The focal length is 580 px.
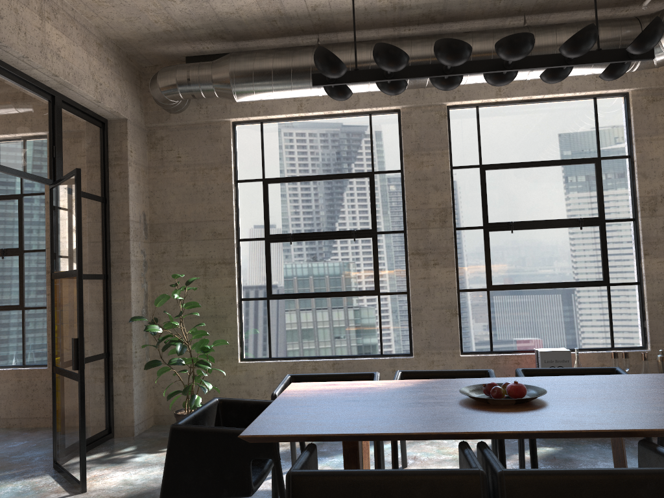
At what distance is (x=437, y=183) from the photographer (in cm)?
580

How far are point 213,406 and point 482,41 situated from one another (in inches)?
151

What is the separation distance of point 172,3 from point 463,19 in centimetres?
262

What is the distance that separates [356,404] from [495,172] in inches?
140

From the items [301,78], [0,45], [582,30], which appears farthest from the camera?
[301,78]

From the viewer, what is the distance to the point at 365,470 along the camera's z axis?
2022 mm

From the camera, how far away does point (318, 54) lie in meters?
2.94

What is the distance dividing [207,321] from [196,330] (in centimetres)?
33

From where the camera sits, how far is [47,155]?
476cm

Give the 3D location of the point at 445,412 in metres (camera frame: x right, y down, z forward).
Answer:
(0.55, 0.78, 2.76)

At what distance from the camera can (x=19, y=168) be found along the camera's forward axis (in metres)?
4.40

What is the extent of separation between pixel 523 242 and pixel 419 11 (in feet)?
7.98

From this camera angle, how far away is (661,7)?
5291mm

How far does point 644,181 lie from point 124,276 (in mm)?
5160

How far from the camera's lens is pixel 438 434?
240 cm

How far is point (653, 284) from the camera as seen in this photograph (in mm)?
5523

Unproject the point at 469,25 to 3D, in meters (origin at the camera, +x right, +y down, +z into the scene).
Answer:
(1.32, -2.14, 5.50)

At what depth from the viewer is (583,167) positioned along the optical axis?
18.8 feet

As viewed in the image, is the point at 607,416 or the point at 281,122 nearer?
the point at 607,416

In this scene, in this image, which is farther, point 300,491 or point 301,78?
point 301,78

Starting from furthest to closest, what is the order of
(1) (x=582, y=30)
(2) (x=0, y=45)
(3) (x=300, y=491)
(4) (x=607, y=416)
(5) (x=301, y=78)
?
(5) (x=301, y=78), (2) (x=0, y=45), (1) (x=582, y=30), (4) (x=607, y=416), (3) (x=300, y=491)

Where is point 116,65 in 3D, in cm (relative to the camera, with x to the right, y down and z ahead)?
(-208, -177, 555)

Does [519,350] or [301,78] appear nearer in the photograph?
[301,78]
